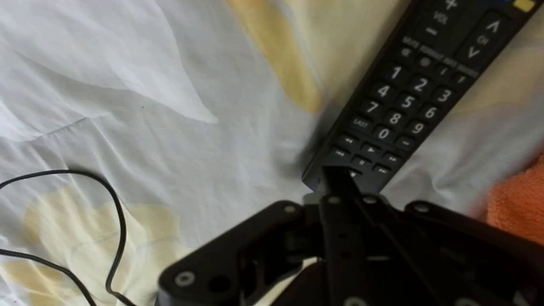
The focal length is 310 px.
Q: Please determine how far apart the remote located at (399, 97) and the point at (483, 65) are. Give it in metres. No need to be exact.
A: Around 0.04 metres, point to point.
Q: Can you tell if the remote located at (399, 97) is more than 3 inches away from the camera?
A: Yes.
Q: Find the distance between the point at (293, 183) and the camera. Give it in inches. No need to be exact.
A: 9 inches from the camera.
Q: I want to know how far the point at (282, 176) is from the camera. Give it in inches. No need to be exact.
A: Roughly 9 inches.
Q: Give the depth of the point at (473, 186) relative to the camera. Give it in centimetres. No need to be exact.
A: About 20 centimetres.
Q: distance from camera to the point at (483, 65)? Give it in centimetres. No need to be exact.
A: That's 15 centimetres.
